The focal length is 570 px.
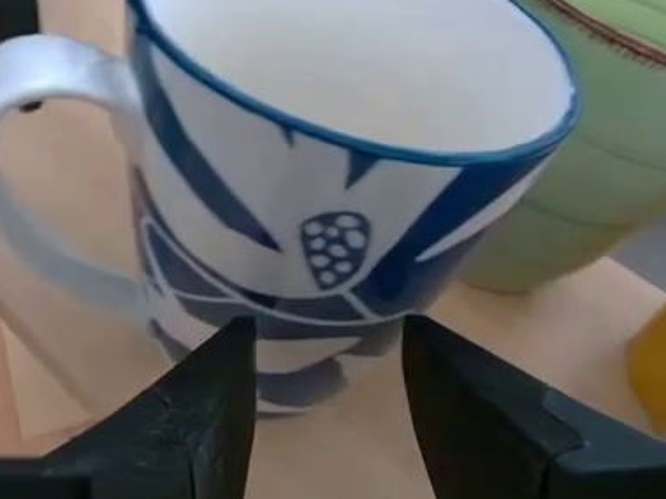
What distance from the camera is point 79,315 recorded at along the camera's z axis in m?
0.169

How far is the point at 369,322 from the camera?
0.109 m

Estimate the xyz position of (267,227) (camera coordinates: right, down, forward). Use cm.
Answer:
(-1.0, -0.3, 8.9)

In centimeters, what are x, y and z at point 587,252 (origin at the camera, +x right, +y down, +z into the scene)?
(8.4, 0.1, 19.5)

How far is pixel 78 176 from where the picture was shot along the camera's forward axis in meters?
0.206

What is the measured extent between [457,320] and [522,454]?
0.146m

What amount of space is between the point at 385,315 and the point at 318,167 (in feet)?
0.129

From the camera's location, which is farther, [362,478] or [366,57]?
[362,478]

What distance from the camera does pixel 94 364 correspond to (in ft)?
0.527

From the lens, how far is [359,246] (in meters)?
0.090

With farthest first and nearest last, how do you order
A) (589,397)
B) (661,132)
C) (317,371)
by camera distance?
(589,397) → (661,132) → (317,371)

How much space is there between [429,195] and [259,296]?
0.119 ft

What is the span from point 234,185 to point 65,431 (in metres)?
0.255

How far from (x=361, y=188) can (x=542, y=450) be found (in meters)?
0.040

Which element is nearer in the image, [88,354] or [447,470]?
[447,470]

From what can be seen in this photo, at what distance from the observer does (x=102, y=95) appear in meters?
0.093

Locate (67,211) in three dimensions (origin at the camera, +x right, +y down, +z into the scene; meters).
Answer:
(-0.094, -0.013, 0.194)

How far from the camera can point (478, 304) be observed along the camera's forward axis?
219mm

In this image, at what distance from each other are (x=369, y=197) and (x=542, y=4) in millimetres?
94

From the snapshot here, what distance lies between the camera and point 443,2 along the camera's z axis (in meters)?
0.124

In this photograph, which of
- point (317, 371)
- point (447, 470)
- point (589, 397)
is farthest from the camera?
point (589, 397)

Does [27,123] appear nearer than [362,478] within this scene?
No

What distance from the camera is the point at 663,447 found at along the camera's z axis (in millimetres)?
65
